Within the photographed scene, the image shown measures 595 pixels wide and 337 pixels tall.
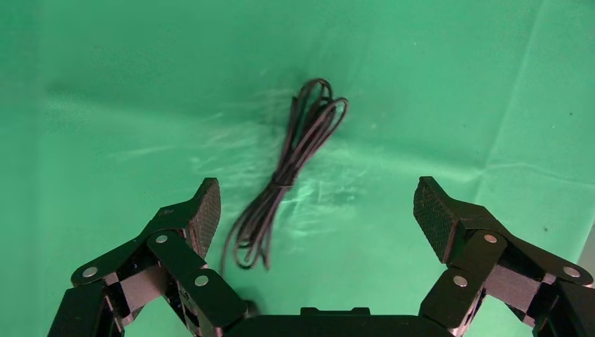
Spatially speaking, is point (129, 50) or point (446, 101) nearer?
point (129, 50)

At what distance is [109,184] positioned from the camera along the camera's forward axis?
23.3 cm

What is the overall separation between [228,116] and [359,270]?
0.625ft

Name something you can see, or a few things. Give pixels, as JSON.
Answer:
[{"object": "thin black cable", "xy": [287, 168]}]

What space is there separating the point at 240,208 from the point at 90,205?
0.374 feet

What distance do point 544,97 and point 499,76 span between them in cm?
6.1

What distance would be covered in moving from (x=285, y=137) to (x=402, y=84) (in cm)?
11.2

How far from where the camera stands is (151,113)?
228 millimetres

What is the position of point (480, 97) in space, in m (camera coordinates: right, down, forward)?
(0.170, -0.070, 0.285)

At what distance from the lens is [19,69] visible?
0.672 ft

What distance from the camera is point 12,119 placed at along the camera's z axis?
0.690 feet

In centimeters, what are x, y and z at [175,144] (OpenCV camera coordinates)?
(-9.6, -2.1, 23.7)

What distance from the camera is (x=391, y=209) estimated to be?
0.292 metres

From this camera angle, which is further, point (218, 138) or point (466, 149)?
point (466, 149)

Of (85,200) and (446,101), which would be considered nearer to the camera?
(85,200)

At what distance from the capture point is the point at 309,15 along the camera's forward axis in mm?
236

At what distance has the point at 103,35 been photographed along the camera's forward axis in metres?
0.211

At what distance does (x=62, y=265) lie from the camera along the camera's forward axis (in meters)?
0.239
